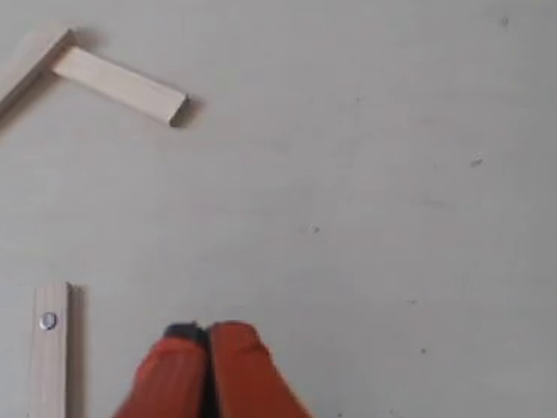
For pixel (399, 178) versus pixel (193, 355), the deeper object is pixel (399, 178).
From the camera's viewpoint, the closer of pixel (506, 258) and pixel (210, 139) is pixel (506, 258).
Pixel (503, 83) lies at roughly 35 cm from the camera.
Looking through the camera, pixel (175, 227) is about 35 cm away.
Pixel (299, 39) sits 38 cm from the camera.
The distance of pixel (503, 83) from pixel (175, 227) is about 16 cm.
